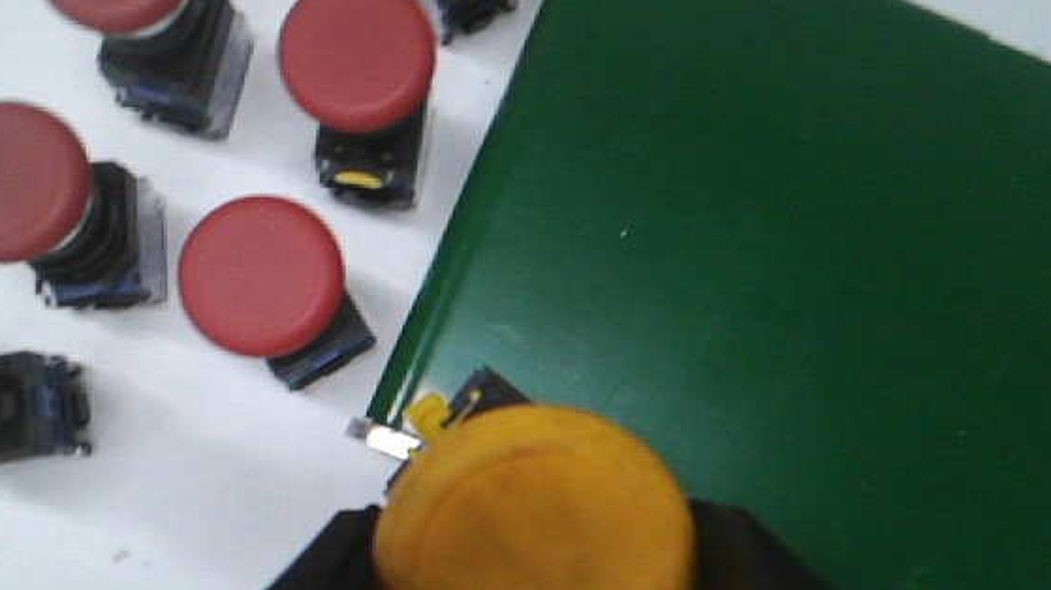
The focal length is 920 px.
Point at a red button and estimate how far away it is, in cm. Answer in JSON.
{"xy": [356, 38], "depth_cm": 22.4}
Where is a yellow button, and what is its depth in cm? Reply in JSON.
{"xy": [536, 558], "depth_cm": 10.6}
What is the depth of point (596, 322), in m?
0.227
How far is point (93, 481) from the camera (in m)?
0.281
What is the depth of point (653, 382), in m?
0.226
